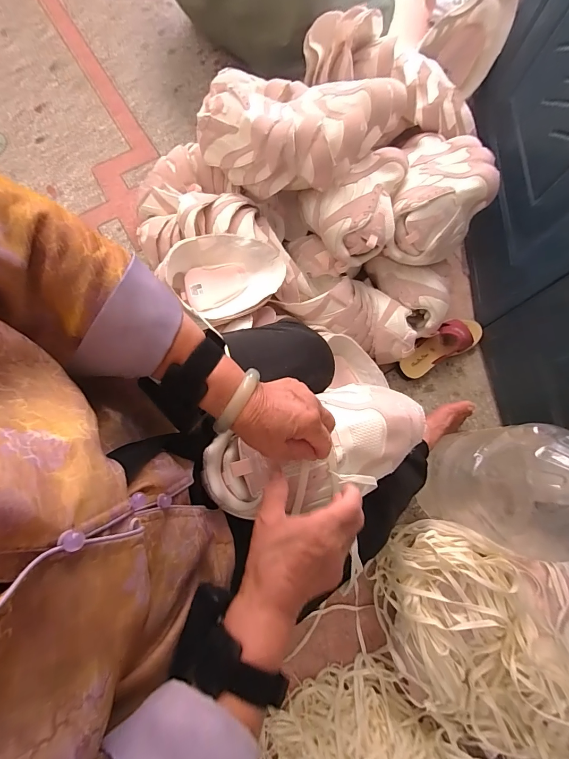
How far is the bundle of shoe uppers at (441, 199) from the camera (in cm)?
71.9
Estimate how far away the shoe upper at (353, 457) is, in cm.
40.9
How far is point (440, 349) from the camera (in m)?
0.793
